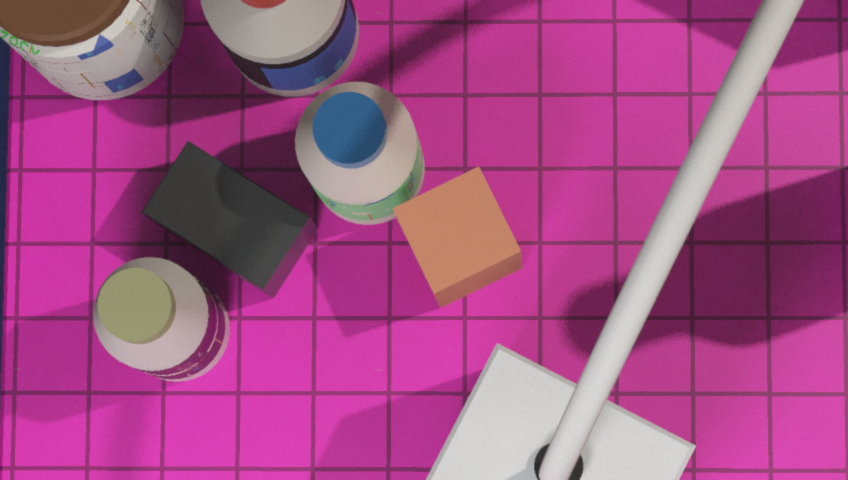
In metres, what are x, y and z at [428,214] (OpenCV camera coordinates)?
(0.002, -0.011, 0.995)

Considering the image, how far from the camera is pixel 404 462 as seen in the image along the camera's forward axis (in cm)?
104.6

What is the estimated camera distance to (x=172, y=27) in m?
1.045

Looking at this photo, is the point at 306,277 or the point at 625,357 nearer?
the point at 625,357

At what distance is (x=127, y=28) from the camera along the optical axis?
97.7 centimetres

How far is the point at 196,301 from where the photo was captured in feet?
3.198

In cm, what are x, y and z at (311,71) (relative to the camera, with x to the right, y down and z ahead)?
(-4.9, -7.4, 102.6)

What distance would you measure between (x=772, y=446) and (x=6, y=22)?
15.02 inches

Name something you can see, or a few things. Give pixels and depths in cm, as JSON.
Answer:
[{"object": "block", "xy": [459, 237], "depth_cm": 99.3}]

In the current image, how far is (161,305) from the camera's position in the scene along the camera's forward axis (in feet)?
3.100

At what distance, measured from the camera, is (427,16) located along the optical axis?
3.514 ft

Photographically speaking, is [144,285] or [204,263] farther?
[204,263]

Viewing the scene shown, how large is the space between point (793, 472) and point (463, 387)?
0.151 meters

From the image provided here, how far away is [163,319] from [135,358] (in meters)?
0.035

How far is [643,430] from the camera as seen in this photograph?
93.5 centimetres

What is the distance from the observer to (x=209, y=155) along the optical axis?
3.369ft

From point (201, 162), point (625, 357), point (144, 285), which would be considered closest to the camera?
point (625, 357)

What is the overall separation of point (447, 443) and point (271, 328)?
0.483 ft
